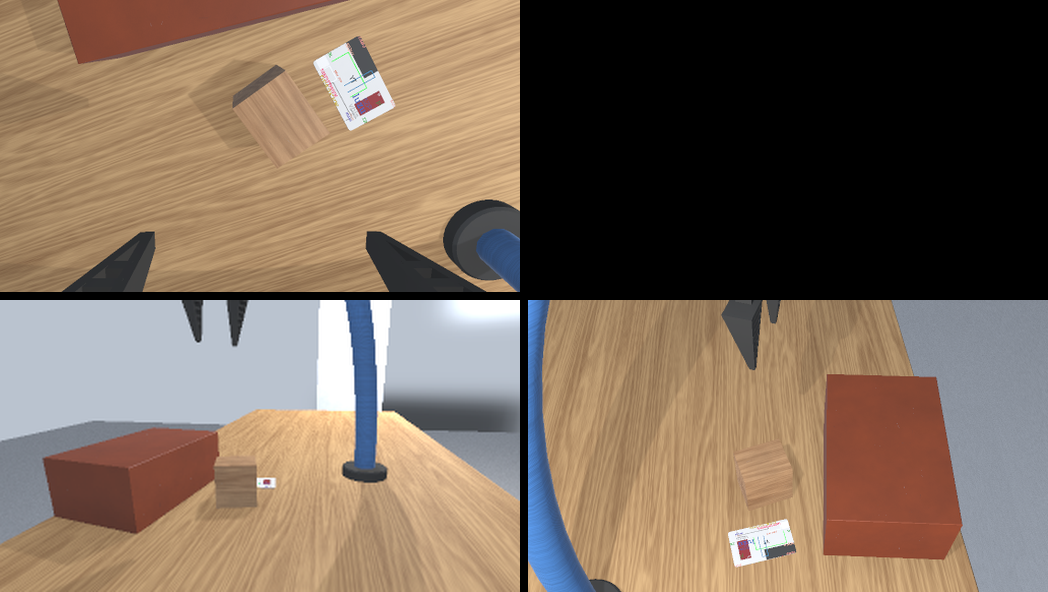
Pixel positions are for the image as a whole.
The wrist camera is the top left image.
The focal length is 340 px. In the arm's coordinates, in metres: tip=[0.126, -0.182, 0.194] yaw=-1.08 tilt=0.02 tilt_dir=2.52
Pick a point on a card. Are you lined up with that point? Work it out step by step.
Card: at (354, 83)
Where the gripper would land: (246, 120)
Offset right in the picture ≈ 0.115 m
Offset up in the picture ≈ 0.021 m
Picture right, in the arm's axes = (cos(yaw), sin(yaw)) = (cos(-1.08), sin(-1.08)) = (0.471, -0.882)
Picture up, in the arm's axes = (-sin(yaw), cos(yaw)) = (0.882, 0.471)
Move = offset right × picture right + offset up × picture up = 0.115 × (0.471, -0.882) + 0.021 × (0.882, 0.471) = (0.073, -0.092) m
Target = tip + move = (0.126, -0.182) + (0.073, -0.092) = (0.199, -0.274) m
Length of the move = √(0.073² + (-0.092)²) = 0.117 m
Lined up (within 0.02 m)? 0.117 ≥ 0.02, so no
